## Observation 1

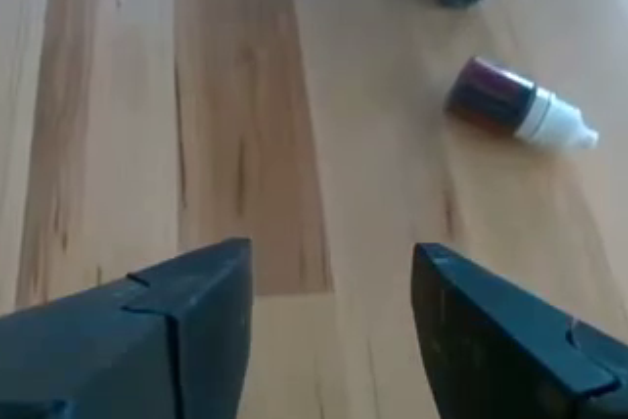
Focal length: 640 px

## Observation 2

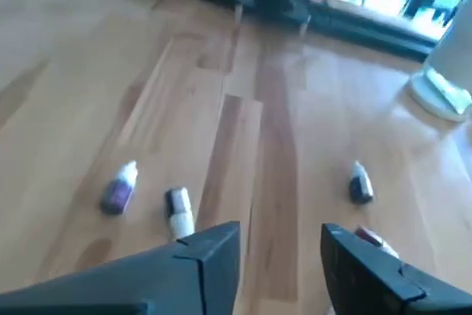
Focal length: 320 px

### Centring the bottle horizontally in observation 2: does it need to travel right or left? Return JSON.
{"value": "right"}

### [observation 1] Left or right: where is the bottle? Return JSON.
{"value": "right"}

